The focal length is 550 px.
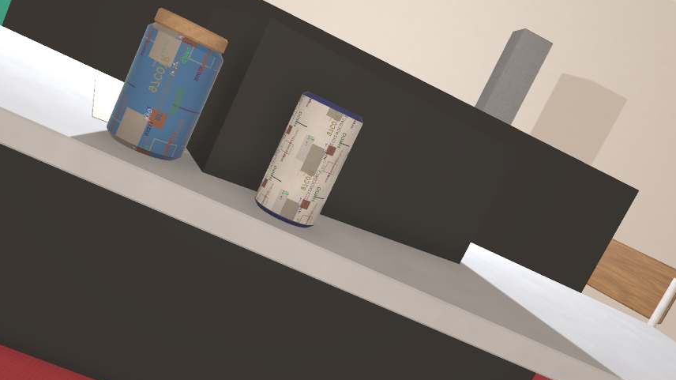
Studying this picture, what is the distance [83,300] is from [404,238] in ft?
3.037

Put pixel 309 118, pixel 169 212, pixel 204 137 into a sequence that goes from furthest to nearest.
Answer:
pixel 204 137 > pixel 309 118 > pixel 169 212

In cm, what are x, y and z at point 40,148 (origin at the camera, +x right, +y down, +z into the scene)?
(-25.0, -3.5, 46.4)

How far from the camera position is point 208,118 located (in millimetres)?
614

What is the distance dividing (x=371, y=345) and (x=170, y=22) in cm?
105.1

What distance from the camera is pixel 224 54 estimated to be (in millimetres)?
643

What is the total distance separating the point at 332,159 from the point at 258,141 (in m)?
0.100

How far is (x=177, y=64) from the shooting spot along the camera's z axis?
51.0 cm

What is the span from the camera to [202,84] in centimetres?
53.1

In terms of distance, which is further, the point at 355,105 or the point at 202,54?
the point at 355,105

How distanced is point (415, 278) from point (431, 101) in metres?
0.789

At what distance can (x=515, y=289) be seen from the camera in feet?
2.546

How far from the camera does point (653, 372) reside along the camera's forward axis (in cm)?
66.3

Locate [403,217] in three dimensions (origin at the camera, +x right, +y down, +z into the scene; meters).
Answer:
(0.082, 0.035, 0.691)

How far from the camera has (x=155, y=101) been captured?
514mm

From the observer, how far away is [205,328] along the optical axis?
133.2 centimetres

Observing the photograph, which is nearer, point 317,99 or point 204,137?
point 317,99

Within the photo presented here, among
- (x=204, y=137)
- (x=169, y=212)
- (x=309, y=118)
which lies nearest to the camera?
(x=169, y=212)

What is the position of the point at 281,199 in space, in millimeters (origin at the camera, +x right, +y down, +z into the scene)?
(-54, 9, 523)

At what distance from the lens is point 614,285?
2.074 meters

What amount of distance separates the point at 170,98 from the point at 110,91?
1.074 feet

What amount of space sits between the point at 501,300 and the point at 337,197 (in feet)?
0.757
